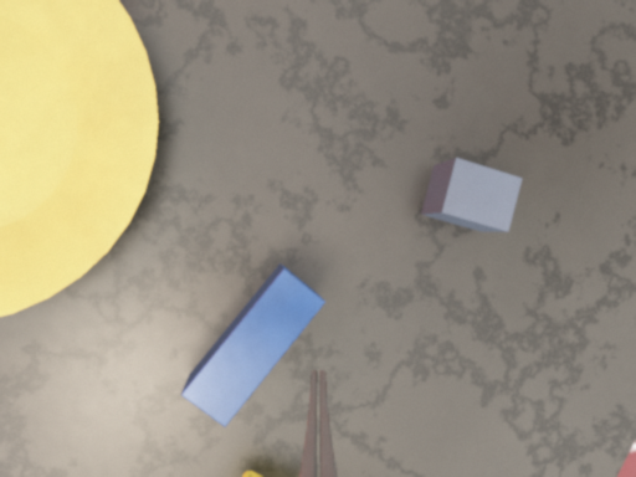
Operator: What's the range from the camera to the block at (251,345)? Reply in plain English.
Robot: Close to 25.2 cm.
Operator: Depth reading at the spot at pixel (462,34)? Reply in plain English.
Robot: About 30.6 cm.
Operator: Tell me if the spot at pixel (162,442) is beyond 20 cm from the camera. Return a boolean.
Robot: True
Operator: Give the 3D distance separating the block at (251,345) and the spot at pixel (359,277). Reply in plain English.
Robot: Just about 8.7 cm.
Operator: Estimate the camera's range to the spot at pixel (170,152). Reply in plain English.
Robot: About 27.9 cm.
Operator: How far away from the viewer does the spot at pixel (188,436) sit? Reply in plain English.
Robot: Close to 28.4 cm.
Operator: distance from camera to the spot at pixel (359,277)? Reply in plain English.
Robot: It's roughly 29.9 cm from the lens.
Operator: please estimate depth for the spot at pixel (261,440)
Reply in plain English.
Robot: The camera is 29.1 cm from the spot at pixel (261,440).
